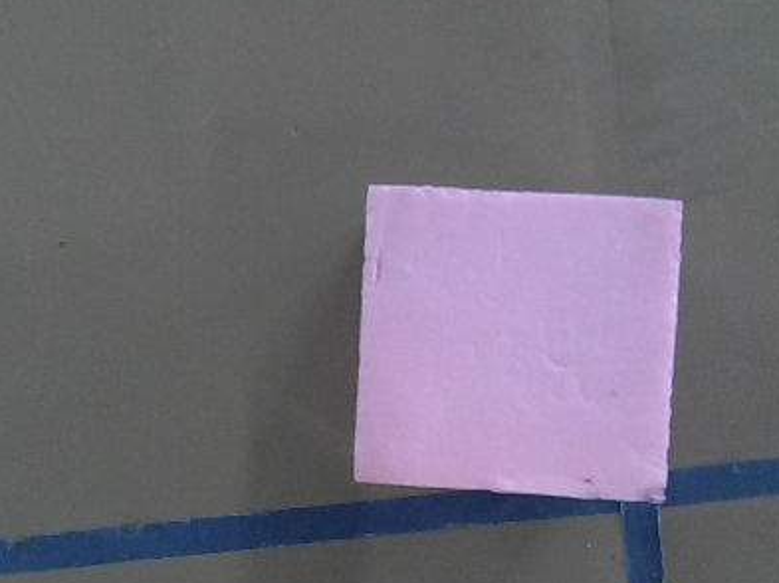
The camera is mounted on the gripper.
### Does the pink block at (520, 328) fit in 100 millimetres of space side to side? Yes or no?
Yes

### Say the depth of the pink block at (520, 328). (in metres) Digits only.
0.180

